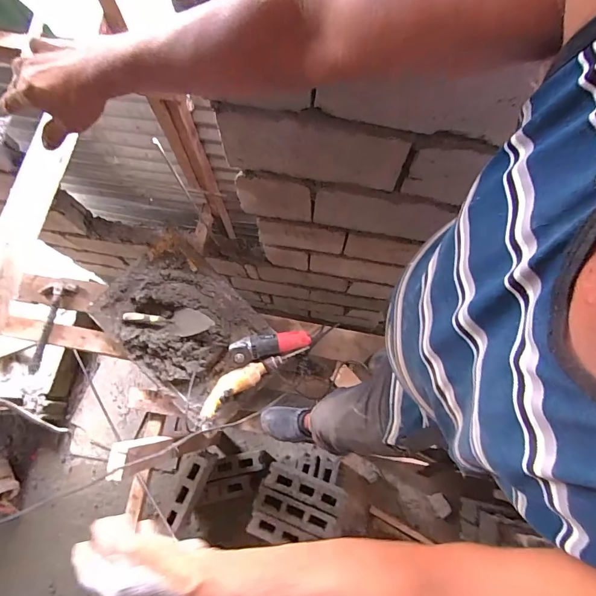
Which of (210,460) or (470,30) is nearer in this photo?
(470,30)

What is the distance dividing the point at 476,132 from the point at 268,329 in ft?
2.880

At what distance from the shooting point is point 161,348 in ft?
4.089

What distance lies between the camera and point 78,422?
2.193 m

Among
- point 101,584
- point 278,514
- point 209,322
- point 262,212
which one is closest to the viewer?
point 101,584

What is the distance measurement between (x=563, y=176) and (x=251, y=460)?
2.027 metres

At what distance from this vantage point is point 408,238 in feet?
3.677

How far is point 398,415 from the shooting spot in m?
0.622

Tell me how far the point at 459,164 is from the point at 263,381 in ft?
2.905

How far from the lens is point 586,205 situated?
0.685 ft

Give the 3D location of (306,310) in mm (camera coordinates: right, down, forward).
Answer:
(47, 71, 2147)

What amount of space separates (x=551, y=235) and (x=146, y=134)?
1.256 meters

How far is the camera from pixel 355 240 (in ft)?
3.874

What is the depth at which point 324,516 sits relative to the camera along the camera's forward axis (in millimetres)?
1755

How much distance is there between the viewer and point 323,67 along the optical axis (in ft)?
1.053

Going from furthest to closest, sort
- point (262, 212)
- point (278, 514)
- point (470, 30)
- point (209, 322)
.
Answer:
point (278, 514) > point (209, 322) > point (262, 212) > point (470, 30)

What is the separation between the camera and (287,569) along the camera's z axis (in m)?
0.361

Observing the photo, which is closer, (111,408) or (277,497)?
(277,497)

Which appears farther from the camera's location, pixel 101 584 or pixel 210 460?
pixel 210 460

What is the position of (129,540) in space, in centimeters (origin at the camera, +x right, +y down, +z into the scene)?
(-17.8, 25.7, 39.5)

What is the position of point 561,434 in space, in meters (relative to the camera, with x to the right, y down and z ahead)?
(0.157, 0.081, 0.223)

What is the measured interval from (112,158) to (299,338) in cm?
95.1

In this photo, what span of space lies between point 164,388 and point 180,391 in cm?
6.8
